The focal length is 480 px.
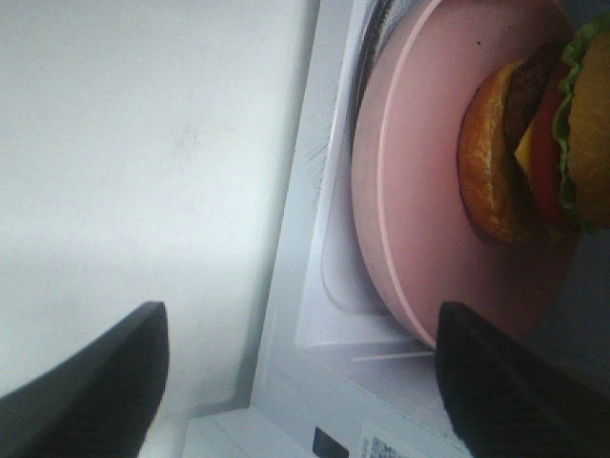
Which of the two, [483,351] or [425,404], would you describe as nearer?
[483,351]

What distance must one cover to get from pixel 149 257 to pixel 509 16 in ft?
0.777

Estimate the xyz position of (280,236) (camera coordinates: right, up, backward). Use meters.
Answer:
(-0.013, -0.013, -0.244)

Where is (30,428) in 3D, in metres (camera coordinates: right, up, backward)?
(-0.037, -0.029, -0.065)

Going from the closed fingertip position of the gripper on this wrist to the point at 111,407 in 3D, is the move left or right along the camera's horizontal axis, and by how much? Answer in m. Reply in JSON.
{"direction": "left", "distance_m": 0.033}

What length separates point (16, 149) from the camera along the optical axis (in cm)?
19.3

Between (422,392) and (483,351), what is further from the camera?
(422,392)

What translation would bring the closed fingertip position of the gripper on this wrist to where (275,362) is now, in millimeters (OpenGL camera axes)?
(-15, -44, -117)

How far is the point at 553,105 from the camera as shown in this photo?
0.224 meters

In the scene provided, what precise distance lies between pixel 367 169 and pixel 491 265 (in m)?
0.140

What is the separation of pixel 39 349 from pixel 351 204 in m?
0.155

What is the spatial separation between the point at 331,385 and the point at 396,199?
97mm

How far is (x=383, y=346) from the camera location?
256 mm

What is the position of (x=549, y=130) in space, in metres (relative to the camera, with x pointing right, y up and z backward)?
(0.114, 0.038, -0.224)

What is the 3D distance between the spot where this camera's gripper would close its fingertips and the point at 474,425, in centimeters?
4.3

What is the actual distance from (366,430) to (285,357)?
5.6cm

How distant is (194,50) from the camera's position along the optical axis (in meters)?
0.232

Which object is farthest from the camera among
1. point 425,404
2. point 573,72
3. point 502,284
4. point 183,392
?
point 502,284

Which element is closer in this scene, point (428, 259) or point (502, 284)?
point (428, 259)

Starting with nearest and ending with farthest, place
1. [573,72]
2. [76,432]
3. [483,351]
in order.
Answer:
[76,432] → [483,351] → [573,72]

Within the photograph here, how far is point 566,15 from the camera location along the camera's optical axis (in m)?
0.272

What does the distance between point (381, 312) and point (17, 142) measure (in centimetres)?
19.1

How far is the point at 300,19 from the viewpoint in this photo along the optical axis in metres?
0.265

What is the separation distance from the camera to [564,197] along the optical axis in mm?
231

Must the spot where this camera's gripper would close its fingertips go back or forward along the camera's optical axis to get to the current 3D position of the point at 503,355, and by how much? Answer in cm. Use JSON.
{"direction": "back", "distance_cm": 3.1}

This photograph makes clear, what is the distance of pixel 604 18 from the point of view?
0.767 feet

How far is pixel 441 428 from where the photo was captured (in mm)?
173
